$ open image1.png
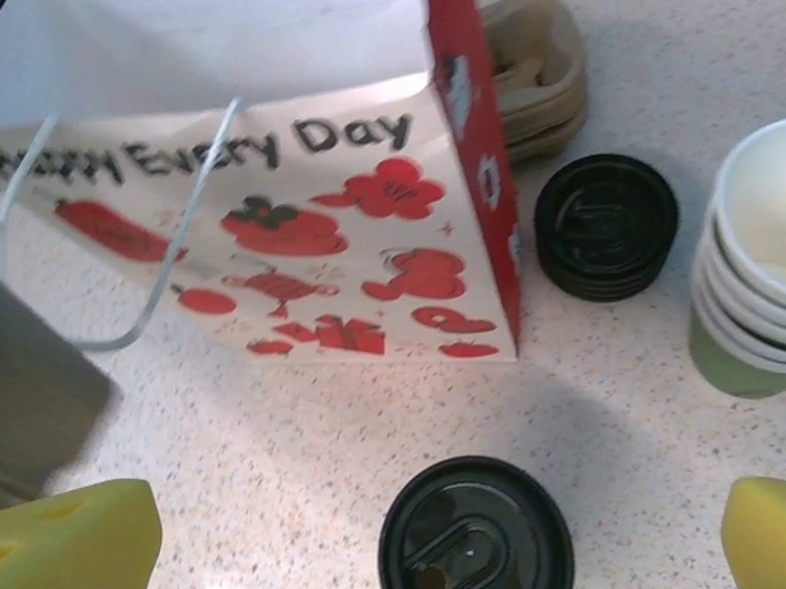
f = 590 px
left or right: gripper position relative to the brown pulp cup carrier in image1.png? left
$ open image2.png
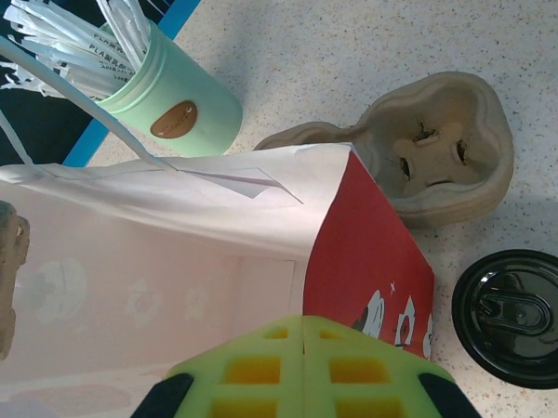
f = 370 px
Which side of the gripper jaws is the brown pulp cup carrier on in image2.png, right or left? right
